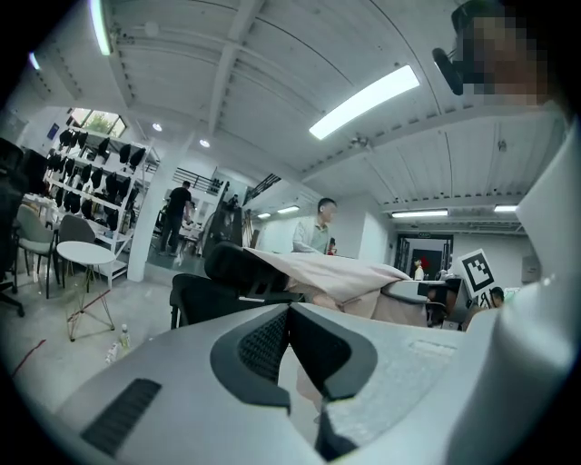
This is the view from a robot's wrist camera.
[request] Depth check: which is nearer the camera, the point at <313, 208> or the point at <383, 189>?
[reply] point at <383, 189>
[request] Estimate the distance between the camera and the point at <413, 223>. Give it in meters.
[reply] 3.03
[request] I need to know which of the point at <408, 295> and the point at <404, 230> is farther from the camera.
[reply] point at <404, 230>
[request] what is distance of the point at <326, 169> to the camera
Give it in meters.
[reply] 2.30
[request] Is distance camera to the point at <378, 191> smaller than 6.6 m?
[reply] yes
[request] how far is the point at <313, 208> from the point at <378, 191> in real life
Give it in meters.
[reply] 1.95
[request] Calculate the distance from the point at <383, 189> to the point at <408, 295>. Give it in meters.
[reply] 3.28
